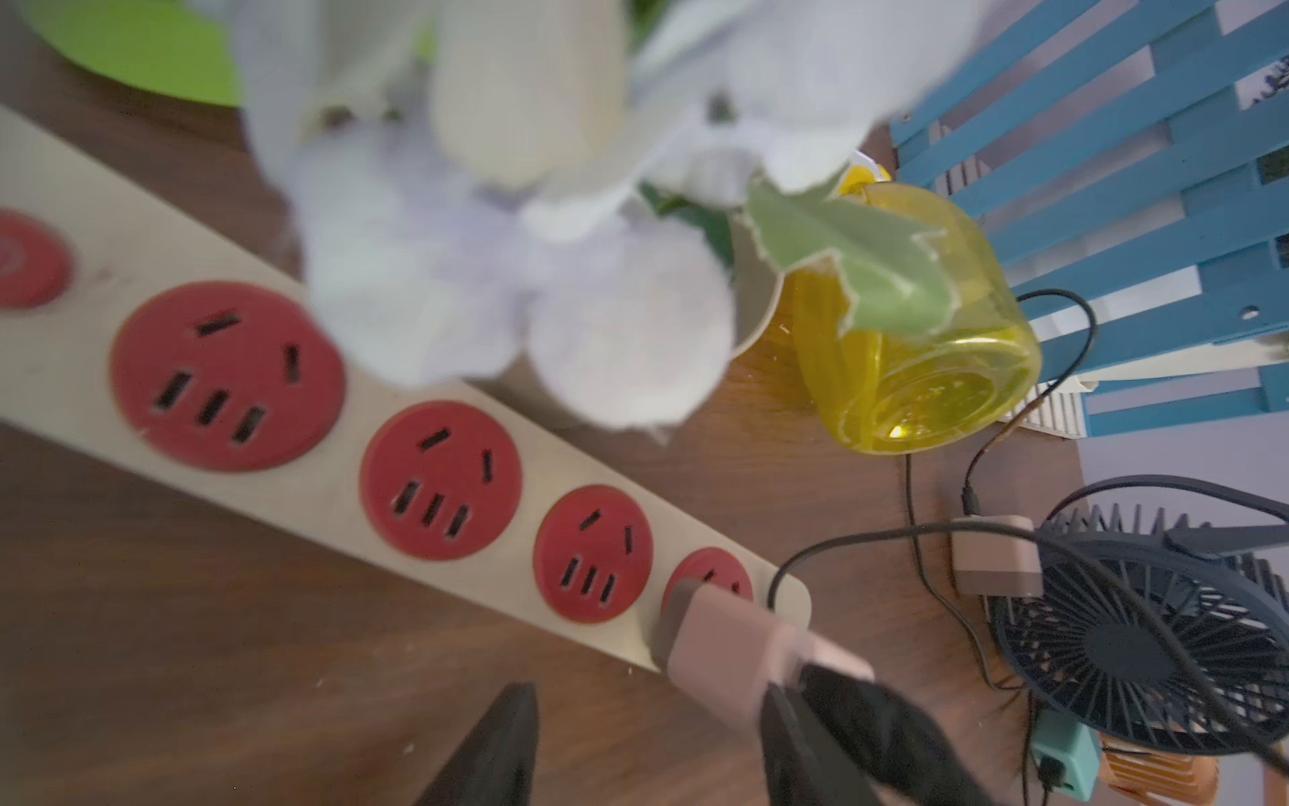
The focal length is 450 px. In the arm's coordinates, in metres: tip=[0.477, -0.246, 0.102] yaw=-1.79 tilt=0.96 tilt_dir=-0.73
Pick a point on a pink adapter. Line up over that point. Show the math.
Pink adapter: pixel (726, 649)
Going straight down, the gripper lands at: (520, 648)
Gap right in the picture ≈ 0.037 m
Gap up in the picture ≈ 0.002 m
Picture right, in the arm's axes = (cos(yaw), sin(yaw)) = (cos(-1.79), sin(-1.79)) = (-0.217, -0.976)
Picture up, in the arm's axes = (-sin(yaw), cos(yaw)) = (0.976, -0.217)
Move = gap right × picture right + gap up × picture up = 0.037 × (-0.217, -0.976) + 0.002 × (0.976, -0.217) = (-0.006, -0.037) m
New position = tip + move = (0.477, -0.246) + (-0.006, -0.037) = (0.471, -0.283) m
Length of the move = √((-0.006)² + (-0.037)²) = 0.037 m
Lined up to begin with (within 0.02 m)? 0.037 ≥ 0.02, so no
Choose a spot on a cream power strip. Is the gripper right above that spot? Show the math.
Cream power strip: pixel (335, 482)
Going straight down, the gripper lands at: (520, 648)
Gap right in the picture ≈ -0.060 m
Gap up in the picture ≈ 0.041 m
Picture right, in the arm's axes = (cos(yaw), sin(yaw)) = (cos(-1.79), sin(-1.79)) = (-0.217, -0.976)
Picture up, in the arm's axes = (-sin(yaw), cos(yaw)) = (0.976, -0.217)
Move = gap right × picture right + gap up × picture up = -0.060 × (-0.217, -0.976) + 0.041 × (0.976, -0.217) = (0.053, 0.050) m
New position = tip + move = (0.477, -0.246) + (0.053, 0.050) = (0.530, -0.196) m
Length of the move = √(0.053² + 0.050²) = 0.073 m
Lined up (within 0.02 m)? 0.073 ≥ 0.02, so no
